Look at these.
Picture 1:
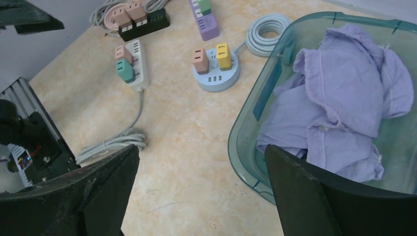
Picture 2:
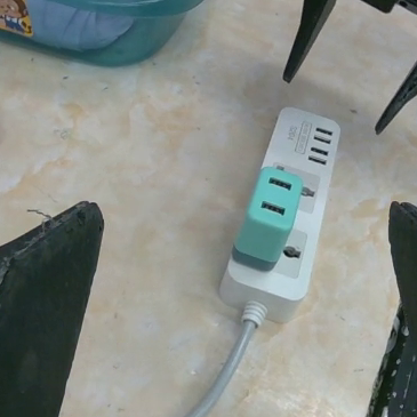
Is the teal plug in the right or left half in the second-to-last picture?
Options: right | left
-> left
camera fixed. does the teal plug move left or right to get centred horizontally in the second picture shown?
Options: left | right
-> left
